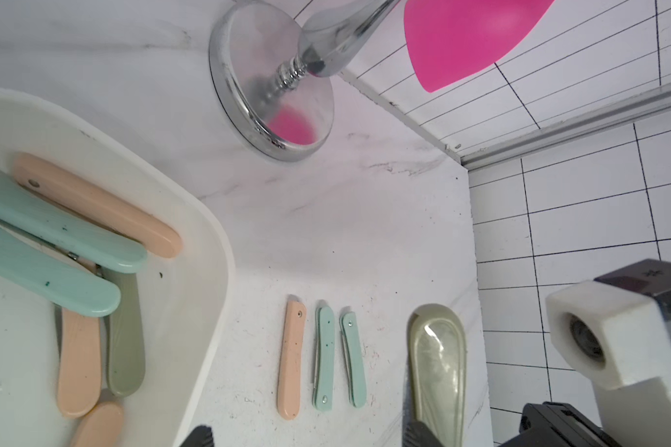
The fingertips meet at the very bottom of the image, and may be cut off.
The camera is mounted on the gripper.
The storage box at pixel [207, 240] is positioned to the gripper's left.
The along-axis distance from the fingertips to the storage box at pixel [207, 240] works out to 13.2 cm.
